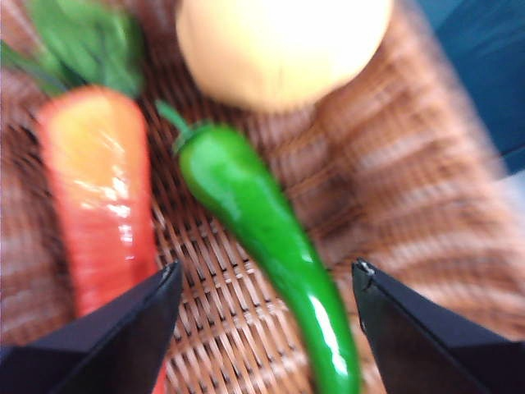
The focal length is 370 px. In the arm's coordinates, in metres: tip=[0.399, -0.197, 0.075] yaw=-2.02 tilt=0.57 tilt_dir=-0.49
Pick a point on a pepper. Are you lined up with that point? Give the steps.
Pepper: pixel (260, 234)
Going straight down, the gripper lands at: (267, 273)
Offset right in the image: about -0.003 m
Offset up in the image: about 0.016 m
Image right, in the arm's axes = (cos(yaw), sin(yaw)) = (cos(-2.02), sin(-2.02)) = (-0.434, -0.901)
Image up, in the arm's axes = (-sin(yaw), cos(yaw)) = (0.901, -0.434)
Move = offset right * image right + offset up * image up = -0.003 * (-0.434, -0.901) + 0.016 * (0.901, -0.434) = (0.016, -0.004) m
Goal = tip + move = (0.399, -0.197) + (0.016, -0.004) = (0.415, -0.201) m
Length of the move = sqrt(0.016^2 + (-0.004)^2) = 0.016 m
Lined up (within 0.02 m)? 0.016 < 0.02, so yes
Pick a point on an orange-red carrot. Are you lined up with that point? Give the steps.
Orange-red carrot: pixel (97, 193)
Going straight down, the gripper lands at: (267, 273)
Offset right in the image: about -0.069 m
Offset up in the image: about 0.033 m
Image right, in the arm's axes = (cos(yaw), sin(yaw)) = (cos(-2.02), sin(-2.02)) = (-0.434, -0.901)
Image up, in the arm's axes = (-sin(yaw), cos(yaw)) = (0.901, -0.434)
Move = offset right * image right + offset up * image up = -0.069 * (-0.434, -0.901) + 0.033 * (0.901, -0.434) = (0.060, 0.048) m
Goal = tip + move = (0.399, -0.197) + (0.060, 0.048) = (0.459, -0.149) m
Length of the move = sqrt(0.060^2 + 0.048^2) = 0.077 m
Lined up (within 0.02 m)? 0.077 >= 0.02, so no
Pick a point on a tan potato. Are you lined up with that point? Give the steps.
Tan potato: pixel (282, 44)
Going straight down, the gripper lands at: (267, 273)
Offset right in the image: about 0.006 m
Offset up in the image: about 0.085 m
Image right, in the arm's axes = (cos(yaw), sin(yaw)) = (cos(-2.02), sin(-2.02)) = (-0.434, -0.901)
Image up, in the arm's axes = (-sin(yaw), cos(yaw)) = (0.901, -0.434)
Move = offset right * image right + offset up * image up = 0.006 * (-0.434, -0.901) + 0.085 * (0.901, -0.434) = (0.074, -0.042) m
Goal = tip + move = (0.399, -0.197) + (0.074, -0.042) = (0.473, -0.239) m
Length of the move = sqrt(0.074^2 + (-0.042)^2) = 0.085 m
Lined up (within 0.02 m)? 0.085 >= 0.02, so no
